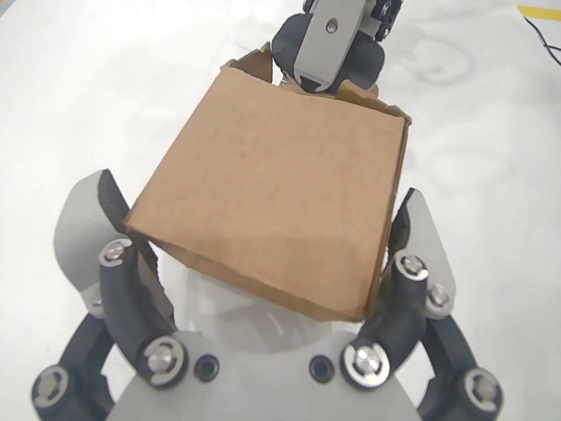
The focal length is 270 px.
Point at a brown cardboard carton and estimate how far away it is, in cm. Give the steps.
Location: (284, 192)
Edge pixels: (178, 135), (390, 221)
Apparent size = √((390 - 178)² + (221 - 135)²) = 229 px
Real size ≈ 8.7 cm
Depth = focal length × real size / apparent size = 270 × 8.7 / 229 = 10.3 cm
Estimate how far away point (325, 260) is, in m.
0.085
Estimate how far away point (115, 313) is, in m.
0.068
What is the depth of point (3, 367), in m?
0.135
